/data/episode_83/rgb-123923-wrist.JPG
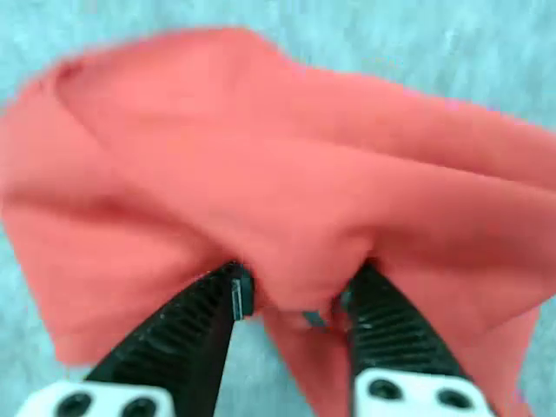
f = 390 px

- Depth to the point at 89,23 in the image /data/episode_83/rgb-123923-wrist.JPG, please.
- Approx. 15.2 centimetres.
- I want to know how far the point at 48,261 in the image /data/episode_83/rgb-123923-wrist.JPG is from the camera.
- Approx. 13.7 centimetres.
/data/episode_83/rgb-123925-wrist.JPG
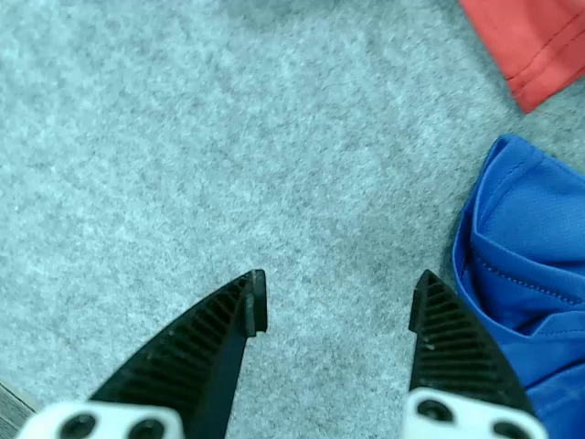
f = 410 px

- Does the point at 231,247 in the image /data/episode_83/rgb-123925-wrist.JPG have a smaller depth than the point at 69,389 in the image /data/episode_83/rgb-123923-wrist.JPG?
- Nope.
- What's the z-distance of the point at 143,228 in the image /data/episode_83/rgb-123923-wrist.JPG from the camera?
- Approx. 13.6 centimetres.
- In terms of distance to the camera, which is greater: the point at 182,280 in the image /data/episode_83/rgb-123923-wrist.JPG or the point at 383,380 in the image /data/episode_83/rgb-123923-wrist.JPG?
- The point at 182,280 in the image /data/episode_83/rgb-123923-wrist.JPG.
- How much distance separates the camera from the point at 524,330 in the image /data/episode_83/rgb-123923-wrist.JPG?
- Approx. 14.8 centimetres.
